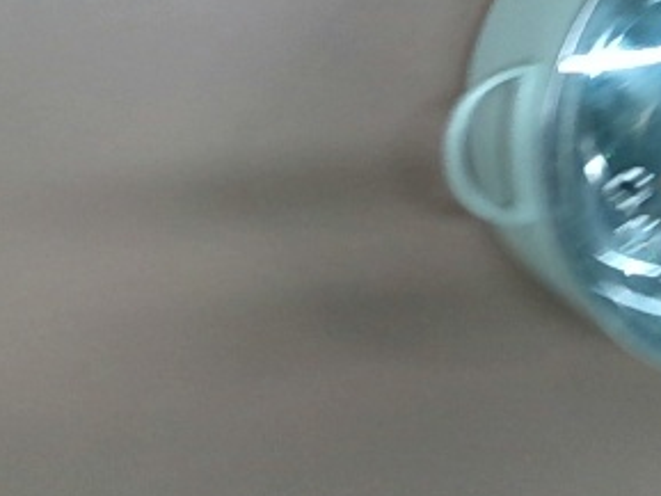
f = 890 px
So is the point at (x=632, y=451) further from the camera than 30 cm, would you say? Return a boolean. True
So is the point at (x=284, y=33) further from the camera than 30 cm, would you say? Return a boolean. True
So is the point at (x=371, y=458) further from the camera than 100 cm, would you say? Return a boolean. False
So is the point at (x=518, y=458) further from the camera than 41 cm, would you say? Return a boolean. True
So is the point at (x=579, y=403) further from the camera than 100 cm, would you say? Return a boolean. False
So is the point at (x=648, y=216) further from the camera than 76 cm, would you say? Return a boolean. False
